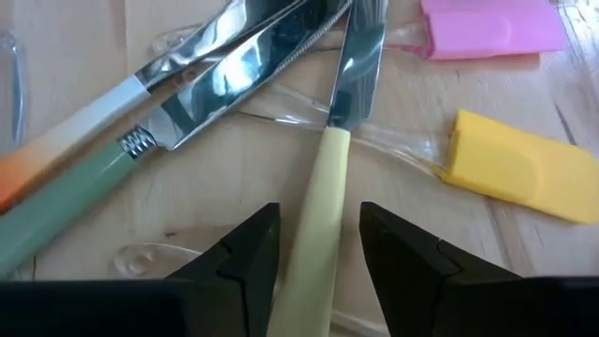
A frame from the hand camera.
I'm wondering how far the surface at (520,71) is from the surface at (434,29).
~42 mm

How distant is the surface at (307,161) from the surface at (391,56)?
~59 mm

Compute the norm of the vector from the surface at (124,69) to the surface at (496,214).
~157 mm

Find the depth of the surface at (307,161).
~117 mm

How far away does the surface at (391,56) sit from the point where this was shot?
~129 mm

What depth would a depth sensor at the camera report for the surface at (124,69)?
~124 mm

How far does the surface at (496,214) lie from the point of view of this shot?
~115 mm

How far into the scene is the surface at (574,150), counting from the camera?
~117 mm

